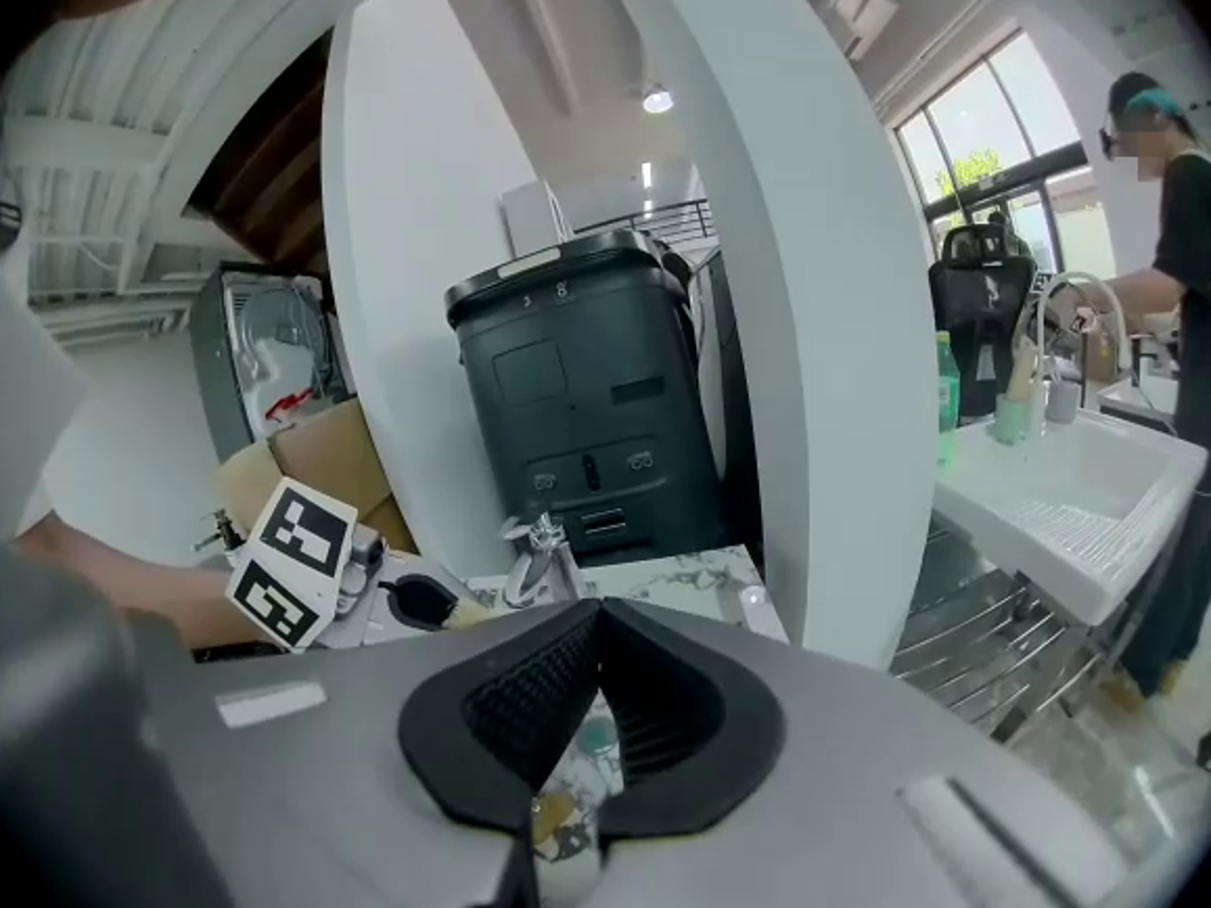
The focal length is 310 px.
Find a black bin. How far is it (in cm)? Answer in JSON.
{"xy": [578, 398], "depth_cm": 67.2}
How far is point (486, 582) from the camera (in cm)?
44.7
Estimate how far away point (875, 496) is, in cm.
34.8
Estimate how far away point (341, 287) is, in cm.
58.2
